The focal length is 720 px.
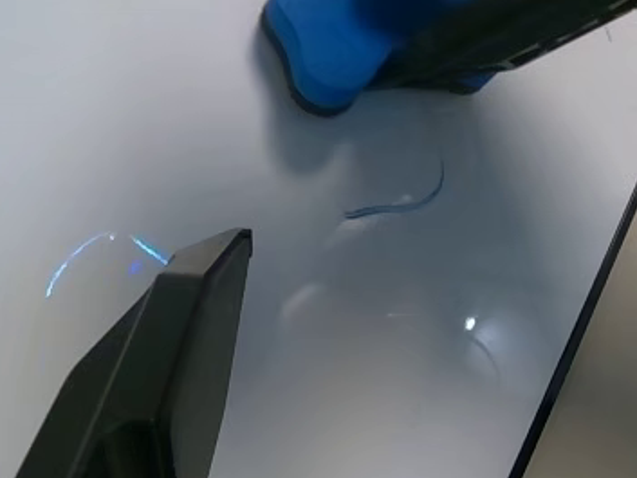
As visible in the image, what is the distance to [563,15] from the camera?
0.555 ft

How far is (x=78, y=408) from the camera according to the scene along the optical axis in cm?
8.1

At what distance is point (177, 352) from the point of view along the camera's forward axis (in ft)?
0.290

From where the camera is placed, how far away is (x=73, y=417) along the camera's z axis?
0.080 m

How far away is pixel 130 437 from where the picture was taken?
3.14 inches

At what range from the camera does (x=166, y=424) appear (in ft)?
0.265

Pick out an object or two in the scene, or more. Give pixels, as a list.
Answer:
- eraser (329,31)

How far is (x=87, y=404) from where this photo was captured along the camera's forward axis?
0.081m
